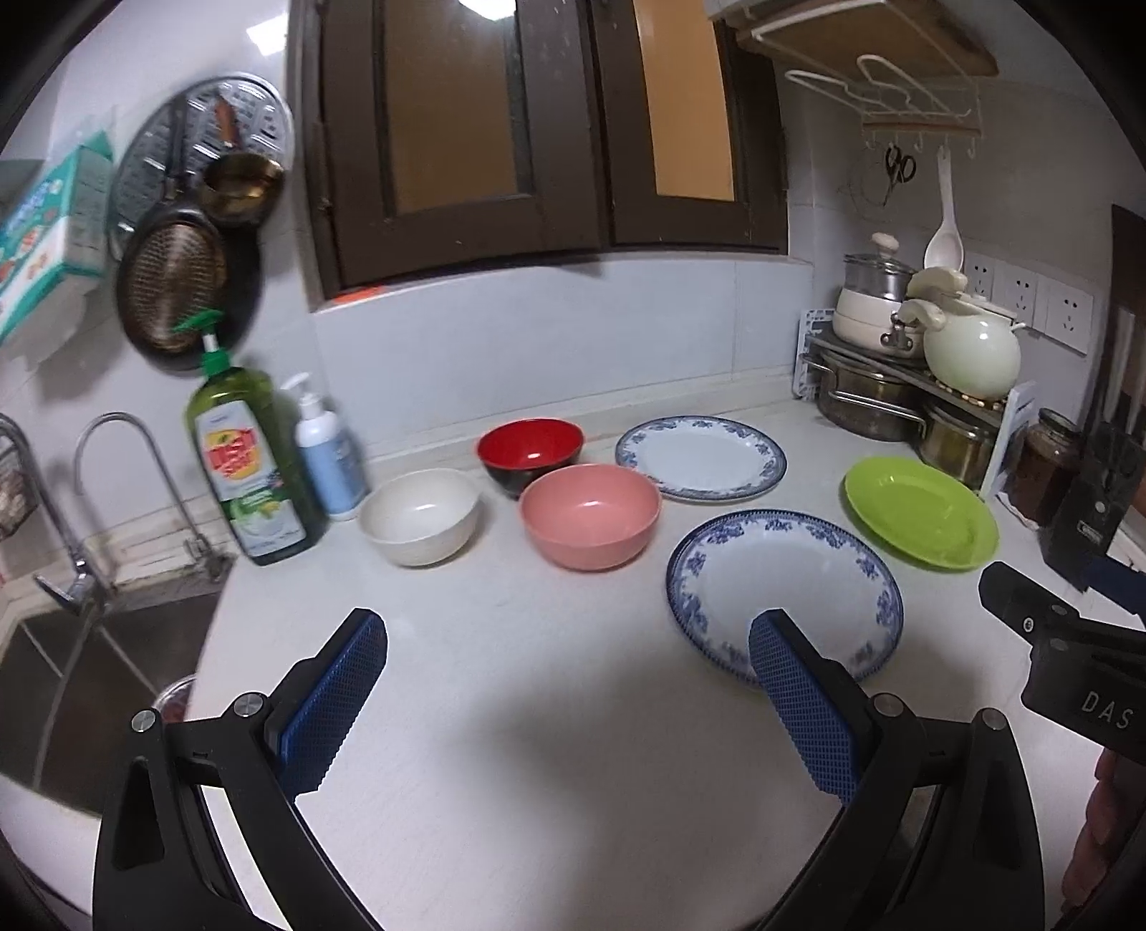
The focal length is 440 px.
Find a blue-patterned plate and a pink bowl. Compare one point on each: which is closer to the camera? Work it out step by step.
Blue-patterned plate: at (742, 563), depth ≈ 37.3 cm
Pink bowl: at (591, 518), depth ≈ 43.0 cm
Compare the depths: 37.3 < 43.0
Closer to the camera: blue-patterned plate
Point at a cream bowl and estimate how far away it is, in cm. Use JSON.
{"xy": [420, 518], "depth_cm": 45.9}
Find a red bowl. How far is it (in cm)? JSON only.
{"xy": [519, 450], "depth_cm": 52.2}
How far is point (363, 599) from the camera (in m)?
0.375
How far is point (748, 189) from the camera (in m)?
0.560
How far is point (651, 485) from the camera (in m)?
0.404
